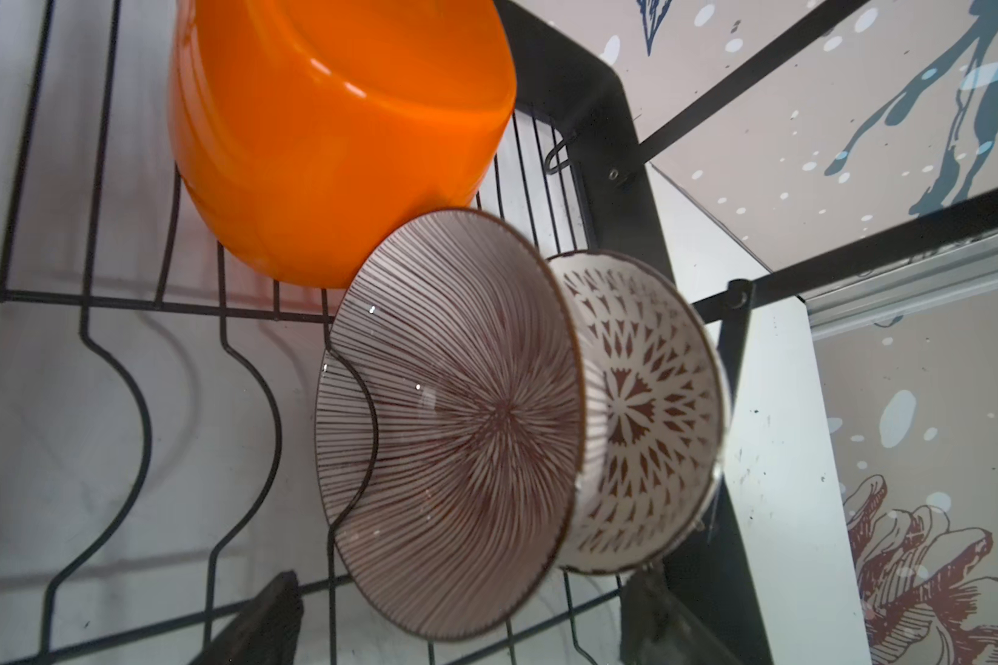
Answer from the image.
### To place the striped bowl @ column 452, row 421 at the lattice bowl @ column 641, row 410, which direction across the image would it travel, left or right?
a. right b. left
a. right

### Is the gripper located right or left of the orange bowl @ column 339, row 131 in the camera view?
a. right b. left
a. right

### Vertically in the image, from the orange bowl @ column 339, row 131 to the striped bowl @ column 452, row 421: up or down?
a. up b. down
b. down

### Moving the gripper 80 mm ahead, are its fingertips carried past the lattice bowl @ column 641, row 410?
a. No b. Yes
b. Yes

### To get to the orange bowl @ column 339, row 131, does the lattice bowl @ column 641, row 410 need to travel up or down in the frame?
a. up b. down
a. up

